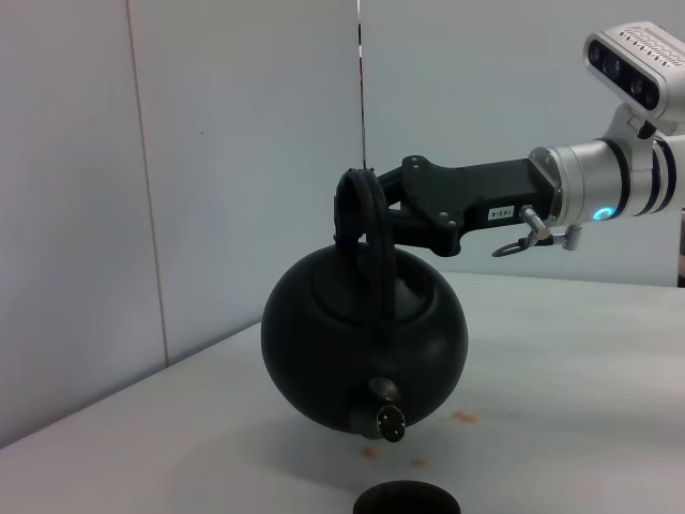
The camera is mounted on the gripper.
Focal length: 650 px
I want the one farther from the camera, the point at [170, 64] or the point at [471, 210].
The point at [170, 64].
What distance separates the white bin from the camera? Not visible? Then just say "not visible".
not visible
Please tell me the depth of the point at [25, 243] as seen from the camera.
Roughly 0.486 meters.
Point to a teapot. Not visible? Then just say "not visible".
[364, 337]
